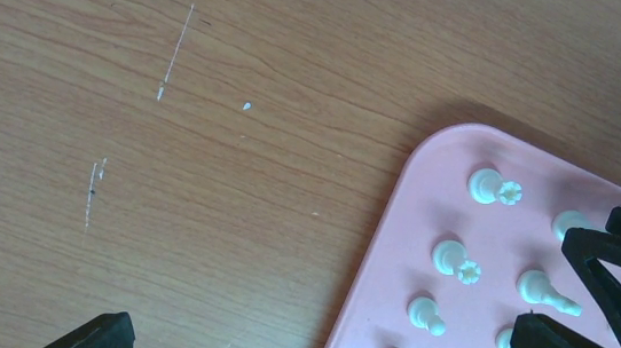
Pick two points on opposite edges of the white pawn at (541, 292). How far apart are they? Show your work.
Physical size: about 2.7 cm
Edge pixels: (522, 274), (562, 312)
Size in the image = sqrt((562 - 522)^2 + (312 - 274)^2) = 55 px
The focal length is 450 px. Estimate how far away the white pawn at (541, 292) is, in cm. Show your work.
Depth = focal length * physical size / size in the image = 450 * 2.7 / 55 = 22.1 cm
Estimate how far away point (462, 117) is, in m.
0.227
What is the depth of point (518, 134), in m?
0.232
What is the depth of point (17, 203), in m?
0.208
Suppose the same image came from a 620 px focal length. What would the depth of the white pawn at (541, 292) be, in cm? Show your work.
Depth = focal length * physical size / size in the image = 620 * 2.7 / 55 = 30.4 cm
